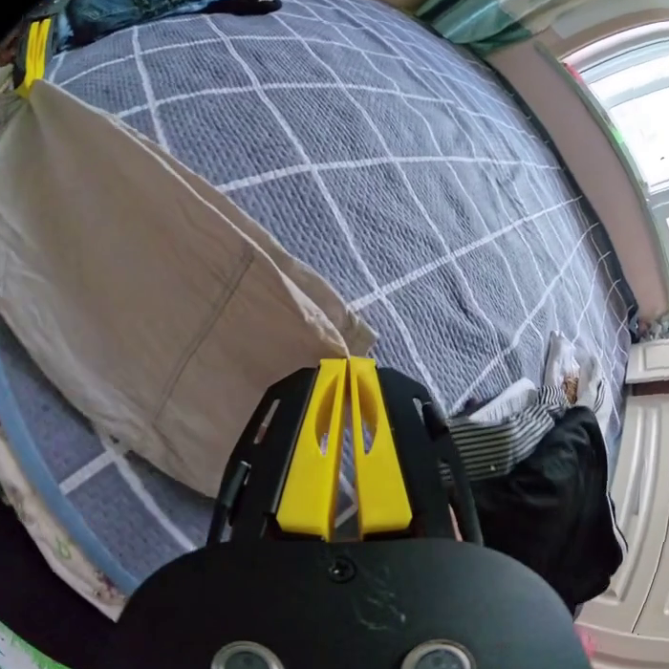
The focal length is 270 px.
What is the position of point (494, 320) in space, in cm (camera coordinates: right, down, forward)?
(26.9, -2.9, 40.4)

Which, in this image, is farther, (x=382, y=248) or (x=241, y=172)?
(x=382, y=248)

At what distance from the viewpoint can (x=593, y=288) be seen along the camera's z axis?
2.603 feet

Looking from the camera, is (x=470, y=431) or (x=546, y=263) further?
(x=546, y=263)

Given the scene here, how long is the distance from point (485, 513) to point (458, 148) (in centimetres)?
68.0

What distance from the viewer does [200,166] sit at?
0.25 meters

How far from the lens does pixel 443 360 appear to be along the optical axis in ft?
1.13

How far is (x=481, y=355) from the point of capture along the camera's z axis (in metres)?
0.38

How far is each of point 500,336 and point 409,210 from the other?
255 millimetres

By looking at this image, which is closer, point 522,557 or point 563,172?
point 522,557

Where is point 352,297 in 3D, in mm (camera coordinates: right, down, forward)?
(20, -42, 303)

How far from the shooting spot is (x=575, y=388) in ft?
1.38

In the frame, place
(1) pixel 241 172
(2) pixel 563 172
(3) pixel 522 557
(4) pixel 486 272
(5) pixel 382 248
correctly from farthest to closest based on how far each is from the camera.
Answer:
(2) pixel 563 172 → (4) pixel 486 272 → (5) pixel 382 248 → (1) pixel 241 172 → (3) pixel 522 557

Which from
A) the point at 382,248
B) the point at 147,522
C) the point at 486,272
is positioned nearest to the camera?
the point at 147,522

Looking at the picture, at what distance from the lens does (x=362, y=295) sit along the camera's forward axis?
1.018 feet

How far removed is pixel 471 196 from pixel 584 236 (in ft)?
3.41

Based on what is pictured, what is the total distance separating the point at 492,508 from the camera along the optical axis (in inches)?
5.67

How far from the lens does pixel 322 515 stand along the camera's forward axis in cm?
5.6

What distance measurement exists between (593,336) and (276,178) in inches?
42.54

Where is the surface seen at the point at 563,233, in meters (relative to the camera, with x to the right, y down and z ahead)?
(0.814, -0.398, 0.721)

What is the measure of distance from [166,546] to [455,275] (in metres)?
0.50

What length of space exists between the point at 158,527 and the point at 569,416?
0.46 metres

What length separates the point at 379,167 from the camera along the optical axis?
1.218 feet
